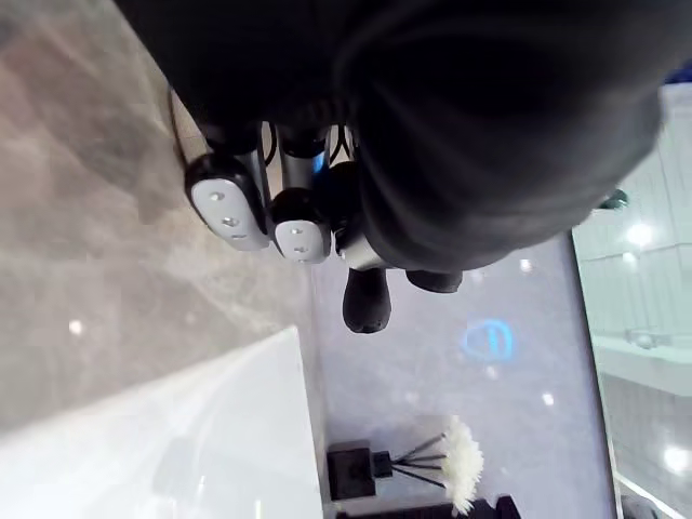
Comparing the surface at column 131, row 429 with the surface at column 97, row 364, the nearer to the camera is the surface at column 97, row 364.
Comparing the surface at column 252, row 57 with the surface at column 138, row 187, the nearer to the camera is the surface at column 252, row 57.
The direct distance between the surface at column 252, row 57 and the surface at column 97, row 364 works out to 6.5cm.
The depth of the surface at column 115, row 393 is 6.9cm.
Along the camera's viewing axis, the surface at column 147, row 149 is 8.4cm out.
